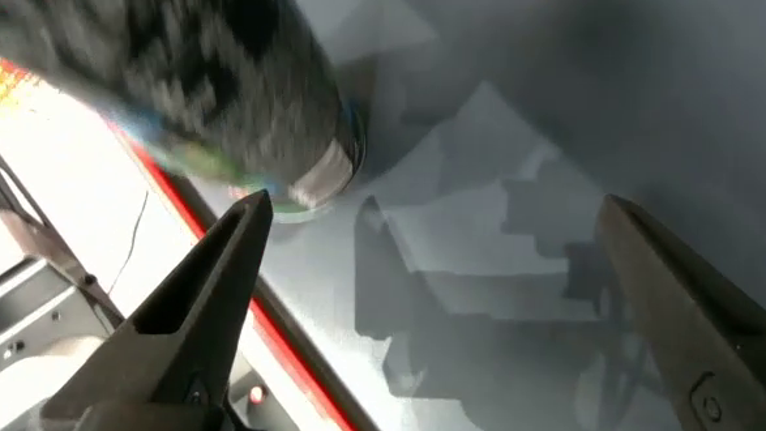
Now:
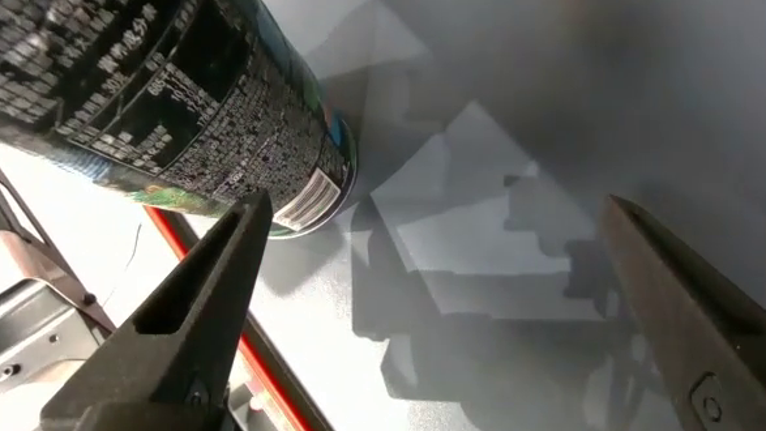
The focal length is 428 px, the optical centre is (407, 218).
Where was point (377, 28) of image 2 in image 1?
[384, 14]
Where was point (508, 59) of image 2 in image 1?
[509, 42]
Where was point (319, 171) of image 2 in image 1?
[335, 146]
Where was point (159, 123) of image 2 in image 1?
[206, 78]
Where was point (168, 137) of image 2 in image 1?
[212, 93]
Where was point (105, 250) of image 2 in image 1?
[122, 230]
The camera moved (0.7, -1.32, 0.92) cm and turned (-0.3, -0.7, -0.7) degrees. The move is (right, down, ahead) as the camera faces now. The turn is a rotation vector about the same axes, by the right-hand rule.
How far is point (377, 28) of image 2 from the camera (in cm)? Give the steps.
In image 1: (384, 14)
Lens distortion: small
With the camera's turn undone = (384, 14) rotated by (0.3, 0.7, 0.7) degrees = (392, 11)
Parallax in y = 11 - 28 = -17 px
Pixels from centre = 11 - 218 = -207 px
Depth = (focal length · move down - pixels from centre · move ahead) / parallax = (428 · (-1.32) - (-207) · 0.92) / (-17) = (-564.96 - (-190.44)) / (-17) = -374.52 / (-17) = 22.0 cm
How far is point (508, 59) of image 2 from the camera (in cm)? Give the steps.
In image 1: (509, 42)
Lens distortion: small
With the camera's turn undone = (509, 42) rotated by (0.3, 0.7, 0.7) degrees = (517, 40)
Parallax in y = 40 - 59 = -19 px
Pixels from centre = 40 - 218 = -178 px
Depth = (focal length · move down - pixels from centre · move ahead) / parallax = (428 · (-1.32) - (-178) · 0.92) / (-19) = (-564.96 - (-163.76)) / (-19) = -401.2 / (-19) = 21.1 cm
